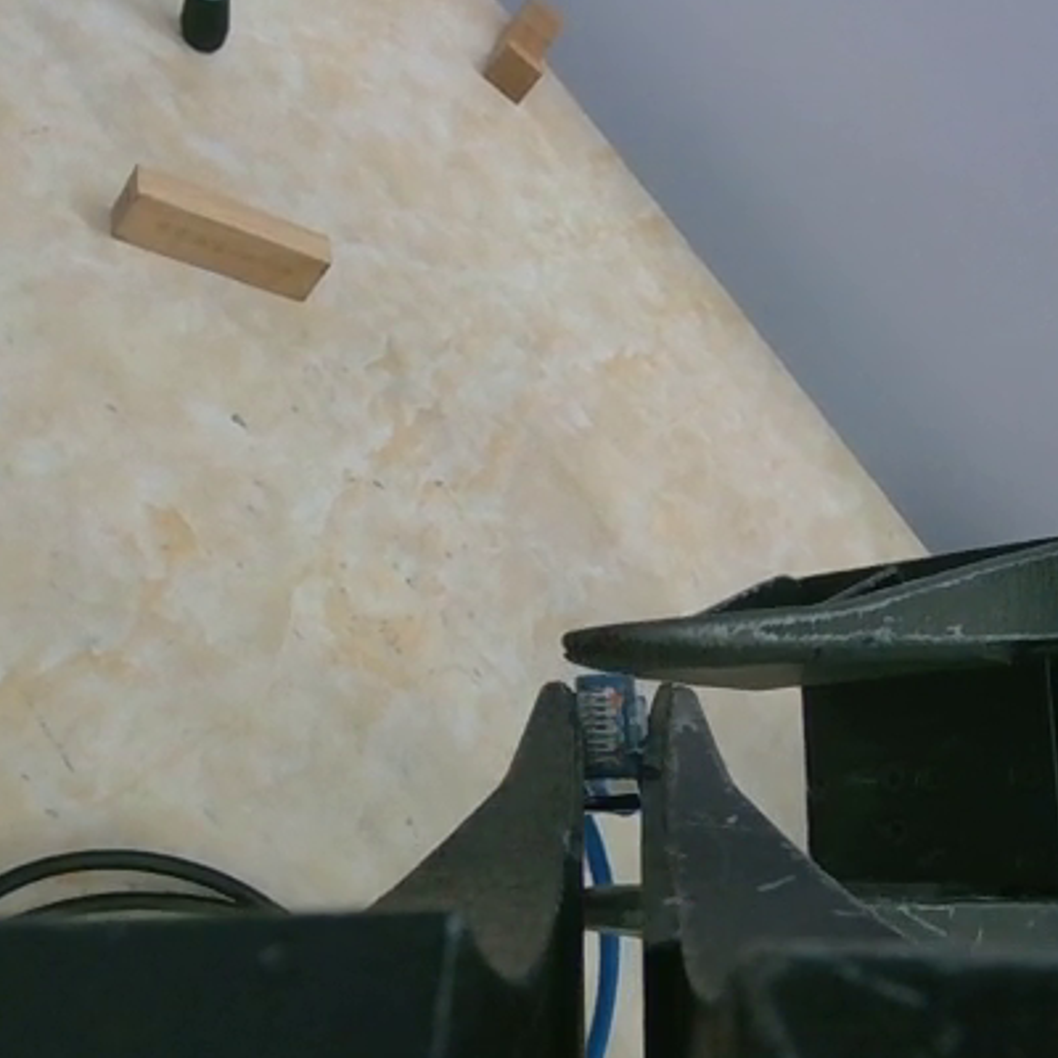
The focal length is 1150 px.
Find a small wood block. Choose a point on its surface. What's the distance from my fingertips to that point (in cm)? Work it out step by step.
Where the fingertips would meet: at (624, 715), depth ≈ 14.9 cm
Small wood block: at (173, 220), depth ≈ 40.6 cm
Forward = object depth − fingertip depth = 40.6 − 14.9 = 25.7 cm
Right of the fingertips ≈ -16.1 cm
Down from the fingertips ≈ -14.2 cm
Total distance = √(forward² + right² + down²) = √(25.7² + (-16.1)² + (-14.2)²) = 33.5 cm
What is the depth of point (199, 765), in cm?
33.1
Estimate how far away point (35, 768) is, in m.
0.301
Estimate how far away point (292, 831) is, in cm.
34.1
